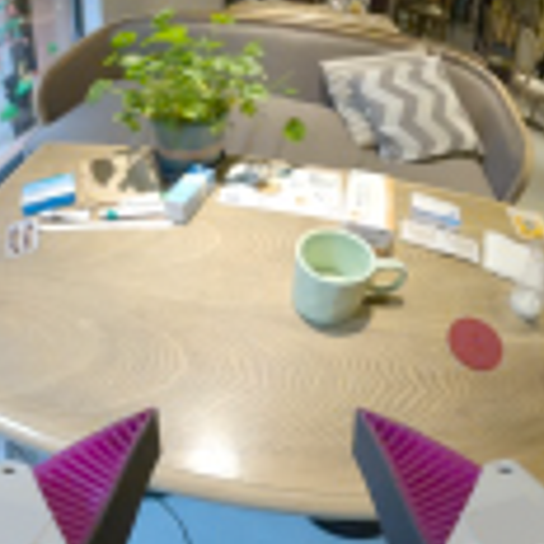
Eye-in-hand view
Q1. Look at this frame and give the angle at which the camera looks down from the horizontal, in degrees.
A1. 45 degrees

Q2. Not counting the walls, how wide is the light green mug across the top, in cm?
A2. 9 cm

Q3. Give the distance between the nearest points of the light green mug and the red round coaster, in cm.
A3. 9 cm

